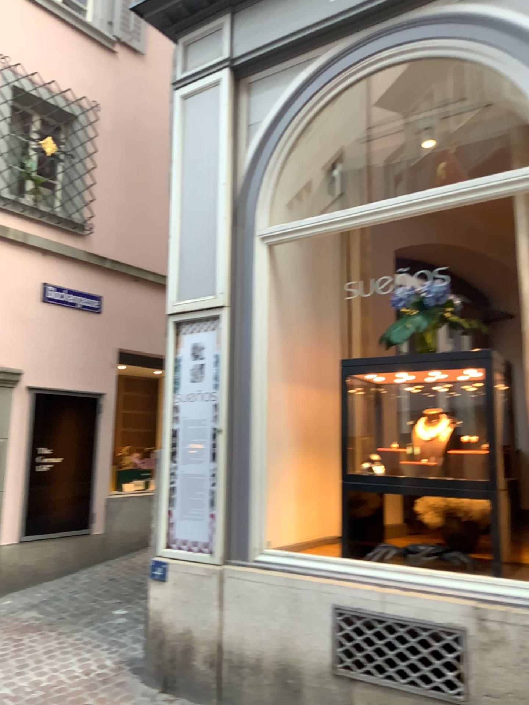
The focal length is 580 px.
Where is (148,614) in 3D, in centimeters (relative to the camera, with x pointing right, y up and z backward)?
(-74, -173, -375)

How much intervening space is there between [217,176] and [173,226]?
18.1 inches

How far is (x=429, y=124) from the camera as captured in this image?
398 centimetres

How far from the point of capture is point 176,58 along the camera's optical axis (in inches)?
175

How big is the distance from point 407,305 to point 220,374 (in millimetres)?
1241

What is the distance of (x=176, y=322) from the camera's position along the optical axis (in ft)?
12.8

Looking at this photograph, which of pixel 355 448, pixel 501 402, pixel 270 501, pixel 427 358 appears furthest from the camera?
pixel 355 448

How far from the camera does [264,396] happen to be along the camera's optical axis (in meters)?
3.74

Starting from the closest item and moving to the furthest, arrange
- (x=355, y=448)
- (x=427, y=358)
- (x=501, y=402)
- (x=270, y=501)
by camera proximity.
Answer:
1. (x=501, y=402)
2. (x=427, y=358)
3. (x=270, y=501)
4. (x=355, y=448)

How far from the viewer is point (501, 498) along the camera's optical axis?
9.90ft

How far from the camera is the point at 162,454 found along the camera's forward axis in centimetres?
389

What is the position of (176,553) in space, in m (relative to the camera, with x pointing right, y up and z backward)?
(-0.56, -1.33, -3.73)

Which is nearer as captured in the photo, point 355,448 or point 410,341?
point 410,341

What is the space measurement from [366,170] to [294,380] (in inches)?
68.3

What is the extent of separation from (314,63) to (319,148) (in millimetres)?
533

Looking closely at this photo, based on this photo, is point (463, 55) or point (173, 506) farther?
point (173, 506)

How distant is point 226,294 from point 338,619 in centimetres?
203

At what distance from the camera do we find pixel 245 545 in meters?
3.58

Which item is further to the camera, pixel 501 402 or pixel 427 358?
pixel 427 358

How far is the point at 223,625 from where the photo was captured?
340cm

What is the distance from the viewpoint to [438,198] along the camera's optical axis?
123 inches

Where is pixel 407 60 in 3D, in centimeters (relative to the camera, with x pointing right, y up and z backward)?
(84, 166, -340)

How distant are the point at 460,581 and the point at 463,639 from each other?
25 cm
